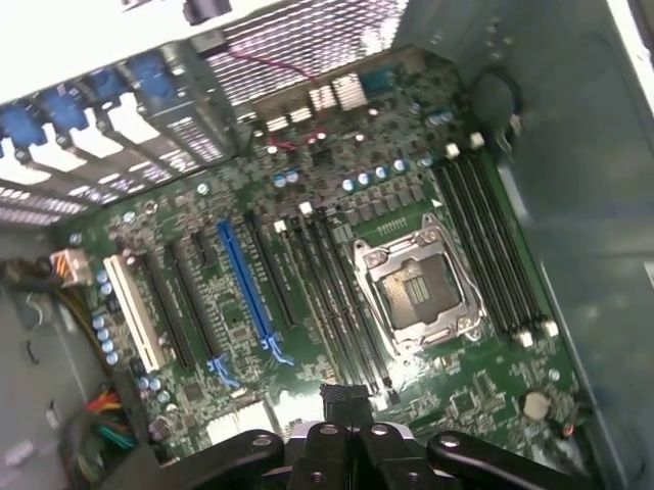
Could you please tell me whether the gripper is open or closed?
The gripper looks closed, with its jaws together.

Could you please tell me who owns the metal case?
I'm sorry, but I can't tell from the photo who owns the metal case.

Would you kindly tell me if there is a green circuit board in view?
Yes, there is a green circuit board in view.

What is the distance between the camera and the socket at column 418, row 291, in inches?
11.9 in.

